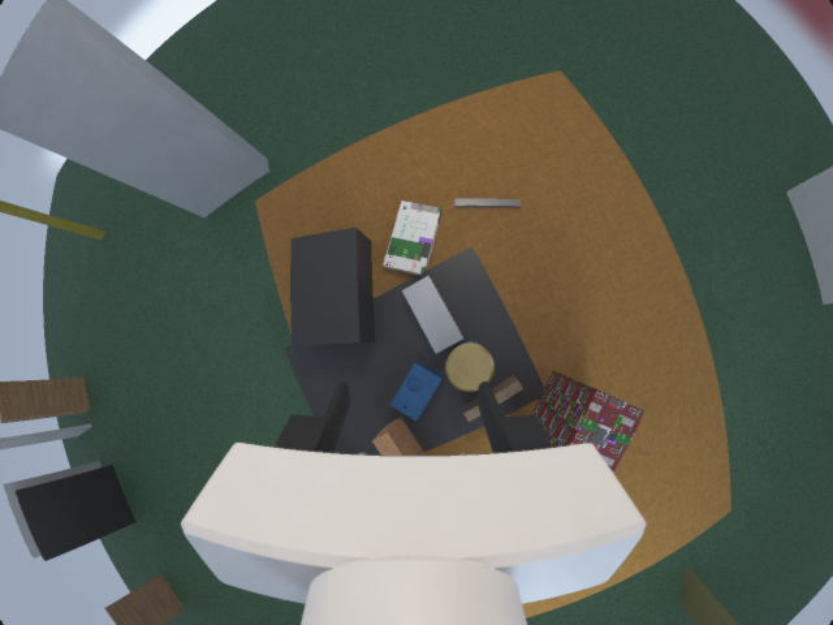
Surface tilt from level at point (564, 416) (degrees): 90°
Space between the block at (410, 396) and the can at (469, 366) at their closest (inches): 0.7in
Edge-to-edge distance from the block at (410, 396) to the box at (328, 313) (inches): 3.5in
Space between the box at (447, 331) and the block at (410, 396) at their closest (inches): 1.3in
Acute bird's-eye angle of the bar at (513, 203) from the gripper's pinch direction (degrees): 2°
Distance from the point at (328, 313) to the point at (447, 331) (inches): 8.1in
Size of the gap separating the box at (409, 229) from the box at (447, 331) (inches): 0.4in
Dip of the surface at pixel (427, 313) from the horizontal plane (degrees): 0°
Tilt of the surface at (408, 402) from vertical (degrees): 89°
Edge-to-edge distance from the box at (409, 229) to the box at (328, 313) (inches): 1.1in
